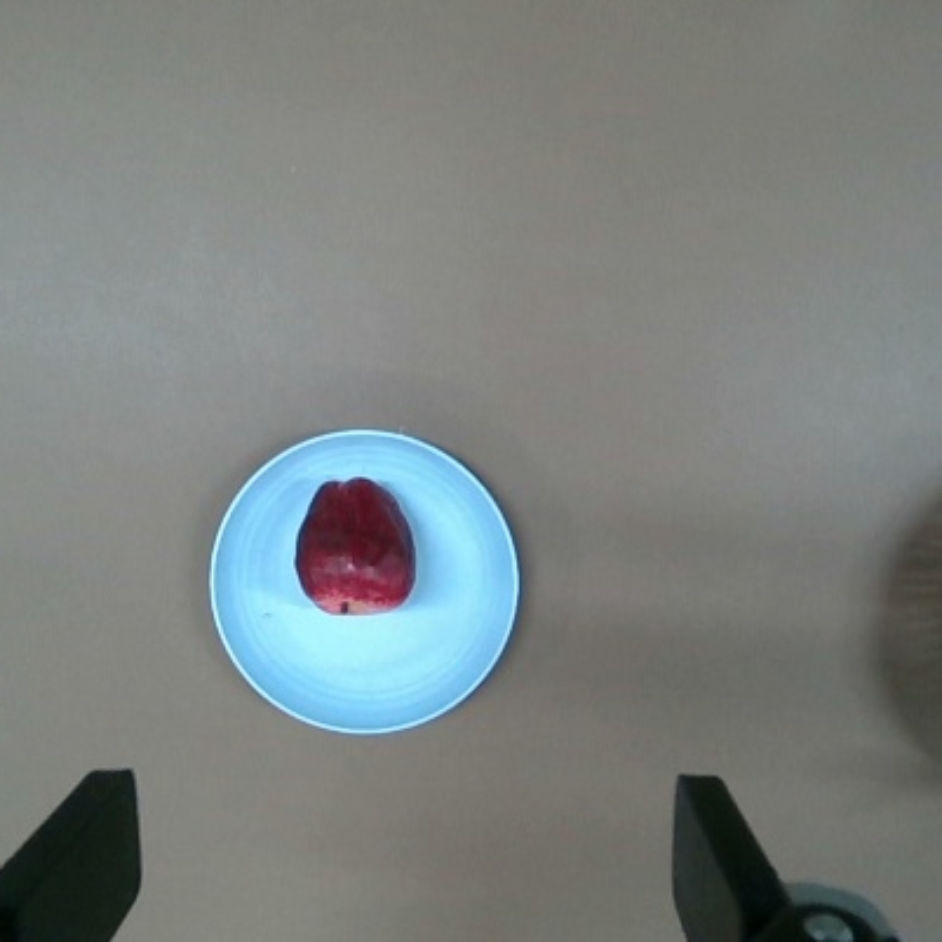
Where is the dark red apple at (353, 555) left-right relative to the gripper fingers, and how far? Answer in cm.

Left 5.5 cm.

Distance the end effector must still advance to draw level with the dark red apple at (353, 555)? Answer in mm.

372 mm.

